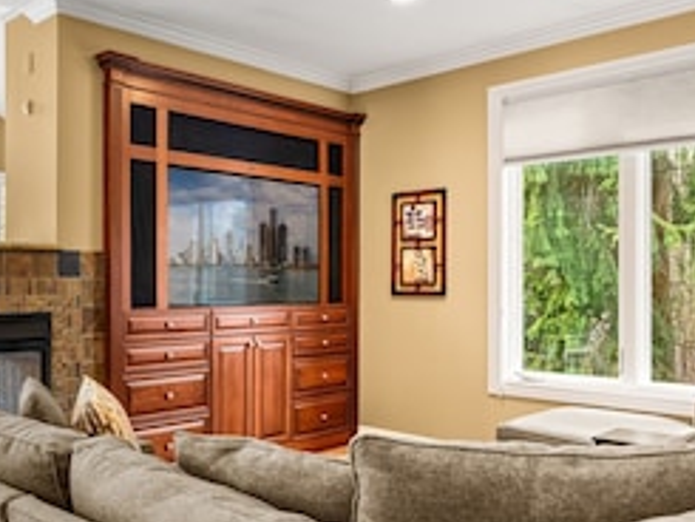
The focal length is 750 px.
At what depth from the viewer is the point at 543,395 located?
4.82 metres

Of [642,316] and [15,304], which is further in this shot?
[642,316]

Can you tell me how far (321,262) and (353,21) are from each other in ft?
5.50

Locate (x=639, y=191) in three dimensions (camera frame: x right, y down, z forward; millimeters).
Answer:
(1538, -376, 4727)

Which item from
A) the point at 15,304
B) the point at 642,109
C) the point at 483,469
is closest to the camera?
the point at 483,469

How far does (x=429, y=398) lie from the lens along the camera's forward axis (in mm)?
5255

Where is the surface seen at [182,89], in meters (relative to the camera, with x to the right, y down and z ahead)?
(-1.02, -1.04, 4.46)

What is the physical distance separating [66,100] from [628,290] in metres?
3.33

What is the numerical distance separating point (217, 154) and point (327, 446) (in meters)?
2.21

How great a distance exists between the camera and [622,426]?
395cm

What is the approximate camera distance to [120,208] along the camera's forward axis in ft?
13.3

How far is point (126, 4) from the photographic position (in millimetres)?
4039

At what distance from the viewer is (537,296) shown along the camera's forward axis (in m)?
5.04

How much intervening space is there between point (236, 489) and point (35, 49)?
11.2 feet

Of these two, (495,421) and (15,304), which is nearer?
(15,304)

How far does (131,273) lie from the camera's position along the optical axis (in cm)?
413

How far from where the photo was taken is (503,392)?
4.93 metres

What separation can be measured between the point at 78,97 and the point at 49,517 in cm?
307

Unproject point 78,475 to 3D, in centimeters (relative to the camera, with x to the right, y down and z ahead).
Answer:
(-55, 43, 141)

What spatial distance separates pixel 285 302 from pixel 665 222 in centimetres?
222

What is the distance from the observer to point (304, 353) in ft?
17.1

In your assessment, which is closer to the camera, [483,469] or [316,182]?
[483,469]

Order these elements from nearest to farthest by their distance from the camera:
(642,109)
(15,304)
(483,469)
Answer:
(483,469)
(15,304)
(642,109)
